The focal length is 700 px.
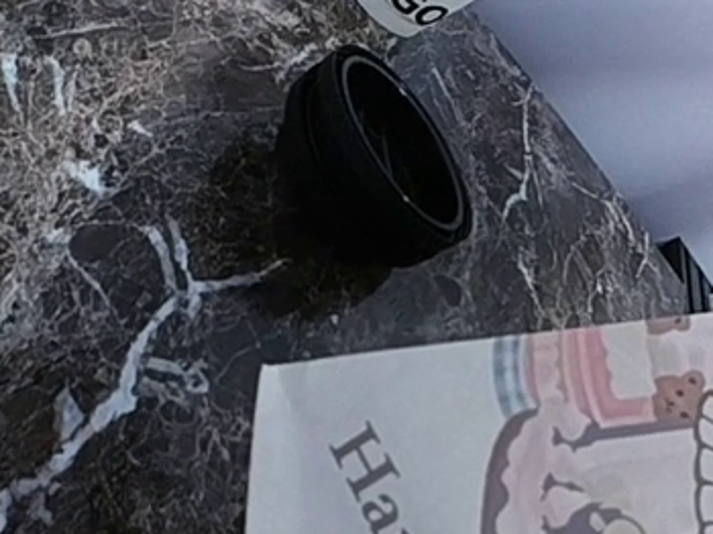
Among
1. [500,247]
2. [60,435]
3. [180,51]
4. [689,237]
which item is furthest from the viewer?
[689,237]

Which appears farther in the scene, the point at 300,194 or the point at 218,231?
the point at 300,194

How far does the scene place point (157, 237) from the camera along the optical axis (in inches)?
8.34

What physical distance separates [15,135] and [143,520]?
116mm

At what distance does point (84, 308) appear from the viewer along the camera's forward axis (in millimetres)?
183

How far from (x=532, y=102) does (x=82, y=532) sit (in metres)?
0.45

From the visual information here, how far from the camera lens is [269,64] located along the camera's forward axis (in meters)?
0.29

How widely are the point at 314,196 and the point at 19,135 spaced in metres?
0.10

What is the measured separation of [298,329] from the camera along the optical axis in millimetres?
236

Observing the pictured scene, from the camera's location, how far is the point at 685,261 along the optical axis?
626mm

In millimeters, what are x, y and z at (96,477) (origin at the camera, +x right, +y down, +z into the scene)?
(-66, 51, 163)

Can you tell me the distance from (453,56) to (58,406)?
1.160 feet

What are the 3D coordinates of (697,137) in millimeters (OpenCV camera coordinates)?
(312, -125, 587)

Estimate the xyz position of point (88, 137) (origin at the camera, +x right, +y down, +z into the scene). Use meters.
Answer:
(-0.085, -0.042, 0.209)

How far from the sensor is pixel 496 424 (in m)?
0.12

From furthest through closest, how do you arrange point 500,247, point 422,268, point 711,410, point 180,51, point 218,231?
point 500,247 → point 422,268 → point 180,51 → point 218,231 → point 711,410

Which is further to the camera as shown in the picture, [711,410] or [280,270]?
[280,270]

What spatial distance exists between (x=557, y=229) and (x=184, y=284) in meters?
0.28

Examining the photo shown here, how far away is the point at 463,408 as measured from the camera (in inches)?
4.71

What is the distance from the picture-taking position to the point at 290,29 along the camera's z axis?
319 millimetres

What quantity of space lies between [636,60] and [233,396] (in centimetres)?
50.8

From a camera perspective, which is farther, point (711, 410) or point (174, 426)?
point (174, 426)

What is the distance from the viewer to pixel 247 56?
0.28 meters
